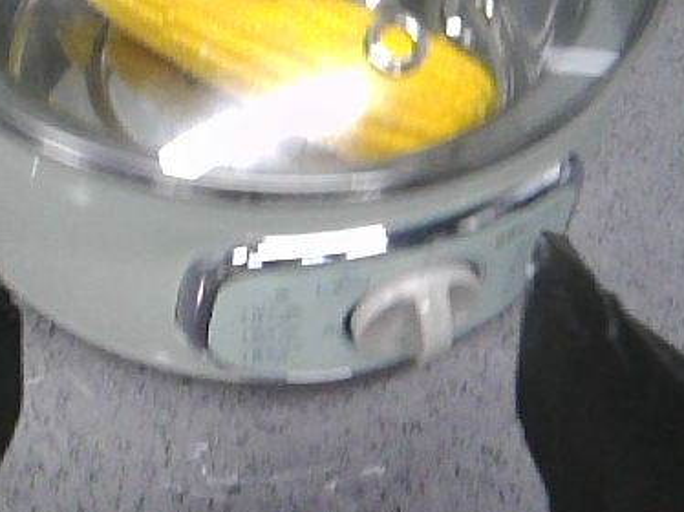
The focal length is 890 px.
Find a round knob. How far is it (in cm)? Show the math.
Position in the image: (408, 319)
Opposite edges: (353, 341), (478, 294)
Span in pixels = sqrt((478 - 353)**2 + (341 - 294)**2) = 134 px
Physical span ~ 3.8 cm
Distance from the camera = focal length * physical span / span in pixels = 890 * 3.8 / 134 = 25.2 cm
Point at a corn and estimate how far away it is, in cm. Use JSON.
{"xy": [238, 22], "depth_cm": 29.4}
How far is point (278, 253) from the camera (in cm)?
21.9
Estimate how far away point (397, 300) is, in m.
0.232
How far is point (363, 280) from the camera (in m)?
0.228
